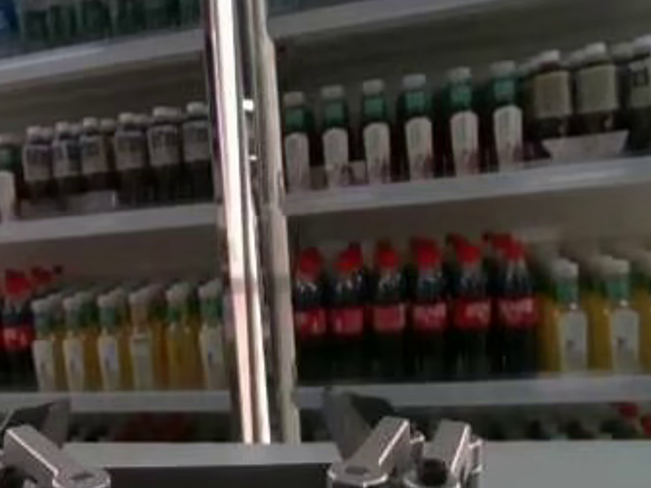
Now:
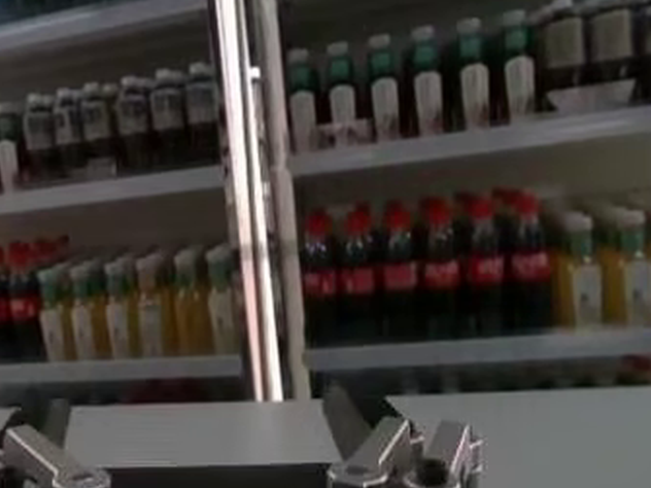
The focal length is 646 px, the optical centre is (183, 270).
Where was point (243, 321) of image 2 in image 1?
[234, 356]
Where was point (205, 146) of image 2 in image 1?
[200, 184]
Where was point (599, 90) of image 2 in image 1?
[588, 141]
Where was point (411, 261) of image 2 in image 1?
[399, 302]
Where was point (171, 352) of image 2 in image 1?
[161, 386]
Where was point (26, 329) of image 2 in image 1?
[18, 358]
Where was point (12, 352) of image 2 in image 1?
[3, 381]
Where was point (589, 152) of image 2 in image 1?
[578, 198]
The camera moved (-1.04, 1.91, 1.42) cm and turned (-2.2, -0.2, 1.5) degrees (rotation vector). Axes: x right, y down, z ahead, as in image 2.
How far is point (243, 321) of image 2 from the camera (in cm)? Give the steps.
Same point in image 1: (234, 356)
Lens distortion: small
With the camera's turn undone = (234, 356) rotated by (2.2, 0.2, -1.5) degrees = (238, 330)
Disparity in y = 330 − 321 = 9 px, too small to triangulate
Depth ≈ 109.9 cm
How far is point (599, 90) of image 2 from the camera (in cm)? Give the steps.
Same point in image 1: (588, 141)
Lens distortion: small
With the camera's turn undone = (588, 141) rotated by (2.2, 0.2, -1.5) degrees = (591, 104)
Disparity in y = 104 − 90 = 14 px
Pixels from centre = 104 − 270 = -166 px
Depth = (focal length × move down − pixels from centre × move ahead) / disparity = (646 × 1.91 − (-166) × 1.42) / 14 = (1233.86 − (-235.72)) / 14 = 1469.58 / 14 = 105.0 cm
